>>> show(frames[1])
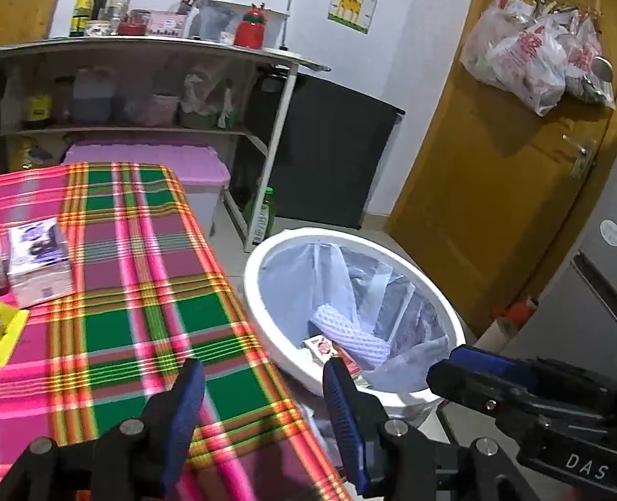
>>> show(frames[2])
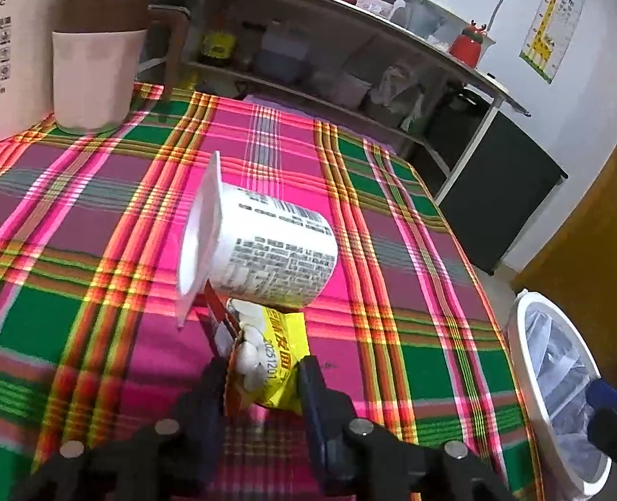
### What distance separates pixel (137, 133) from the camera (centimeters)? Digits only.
23.5

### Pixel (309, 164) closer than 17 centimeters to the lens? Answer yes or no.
No

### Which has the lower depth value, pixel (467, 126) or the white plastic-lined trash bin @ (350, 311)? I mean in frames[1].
white plastic-lined trash bin @ (350, 311)

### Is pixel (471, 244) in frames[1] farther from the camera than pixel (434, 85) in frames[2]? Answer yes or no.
Yes

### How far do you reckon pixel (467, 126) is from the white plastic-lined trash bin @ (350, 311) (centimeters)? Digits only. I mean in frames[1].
129.1

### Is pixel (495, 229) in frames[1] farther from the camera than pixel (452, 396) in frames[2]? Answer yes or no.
Yes

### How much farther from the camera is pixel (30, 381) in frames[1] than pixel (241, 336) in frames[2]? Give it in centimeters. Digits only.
2.4

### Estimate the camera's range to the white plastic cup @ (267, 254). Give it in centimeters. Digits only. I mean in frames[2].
12.4

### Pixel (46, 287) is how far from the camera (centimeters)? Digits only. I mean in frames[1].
17.9

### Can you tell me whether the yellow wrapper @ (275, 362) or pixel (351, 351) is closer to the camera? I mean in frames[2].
yellow wrapper @ (275, 362)

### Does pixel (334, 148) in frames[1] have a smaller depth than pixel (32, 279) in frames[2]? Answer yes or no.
No

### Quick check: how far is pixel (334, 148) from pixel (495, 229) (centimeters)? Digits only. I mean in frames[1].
78.8

